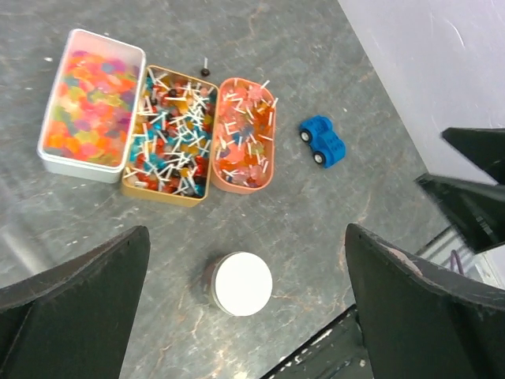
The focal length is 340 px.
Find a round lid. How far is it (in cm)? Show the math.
Pixel: (243, 280)
Edge pixels: (243, 252), (243, 315)
Size in pixels = 315 - 252 = 63 px
Real size ≈ 8.1 cm
Depth = focal length · real size / size in pixels = 340 · 8.1 / 63 = 43.7 cm
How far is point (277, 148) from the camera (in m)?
0.614
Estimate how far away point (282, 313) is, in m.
0.537
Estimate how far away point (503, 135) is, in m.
0.327
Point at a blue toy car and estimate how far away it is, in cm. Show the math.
Pixel: (319, 137)
Edge pixels: (309, 118), (335, 162)
Size in pixels = √((335 - 309)² + (162 - 118)²) = 51 px
Real size ≈ 9.3 cm
Depth = focal length · real size / size in pixels = 340 · 9.3 / 51 = 62.0 cm
